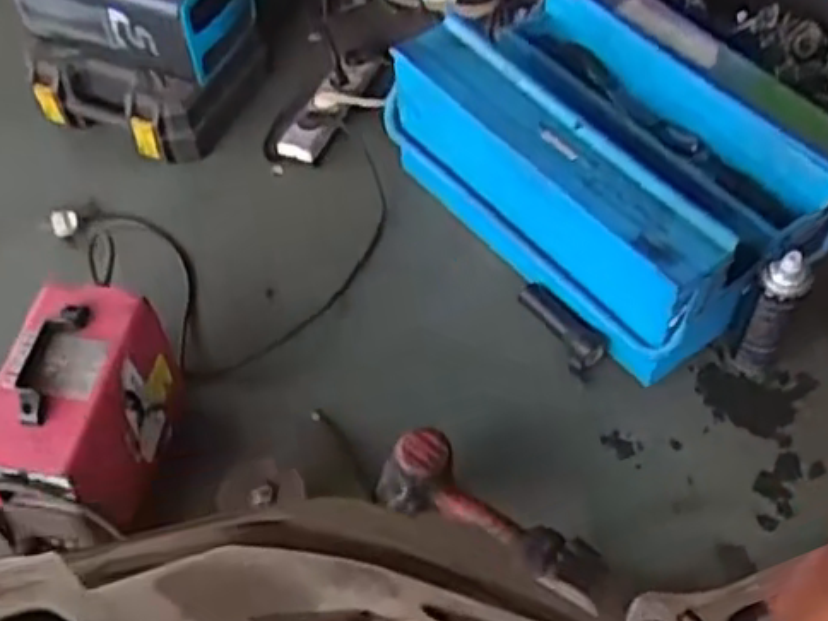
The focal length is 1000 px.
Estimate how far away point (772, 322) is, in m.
1.20
